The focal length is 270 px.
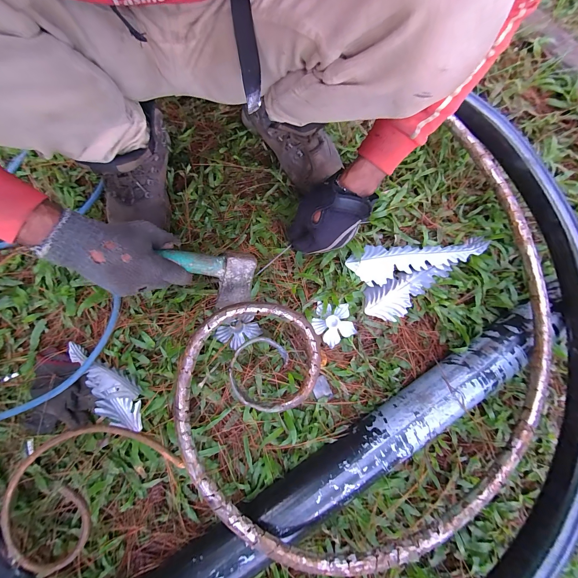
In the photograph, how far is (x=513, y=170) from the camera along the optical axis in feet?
1.634

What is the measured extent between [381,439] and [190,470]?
266 mm

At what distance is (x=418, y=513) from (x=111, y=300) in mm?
596

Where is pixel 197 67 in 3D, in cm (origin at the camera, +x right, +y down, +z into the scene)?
(-12.2, -29.4, 35.2)

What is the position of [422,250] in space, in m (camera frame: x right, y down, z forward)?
(0.244, -0.073, 0.521)

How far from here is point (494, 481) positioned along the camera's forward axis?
14.99 inches

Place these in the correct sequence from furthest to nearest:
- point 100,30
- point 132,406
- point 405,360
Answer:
point 405,360
point 132,406
point 100,30

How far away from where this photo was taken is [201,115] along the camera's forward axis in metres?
0.558

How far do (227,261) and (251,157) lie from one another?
268mm

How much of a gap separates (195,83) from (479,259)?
55.7 cm

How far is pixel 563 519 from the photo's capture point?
365 millimetres

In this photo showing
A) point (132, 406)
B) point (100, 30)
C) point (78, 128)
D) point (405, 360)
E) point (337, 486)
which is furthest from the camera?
point (405, 360)

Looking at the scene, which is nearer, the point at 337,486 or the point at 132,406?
the point at 337,486

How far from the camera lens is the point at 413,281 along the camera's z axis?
0.505 meters

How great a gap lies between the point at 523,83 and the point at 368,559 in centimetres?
93.9

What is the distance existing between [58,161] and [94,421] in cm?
47.7

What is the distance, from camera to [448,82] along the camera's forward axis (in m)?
0.216

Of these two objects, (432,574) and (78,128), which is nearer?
(78,128)

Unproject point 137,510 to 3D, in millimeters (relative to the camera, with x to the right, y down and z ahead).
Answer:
(-227, 329, 404)

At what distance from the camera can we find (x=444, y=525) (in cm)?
36.7

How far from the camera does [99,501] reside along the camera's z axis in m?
0.387

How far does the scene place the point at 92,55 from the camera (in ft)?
0.819

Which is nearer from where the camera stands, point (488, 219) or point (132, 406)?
point (132, 406)
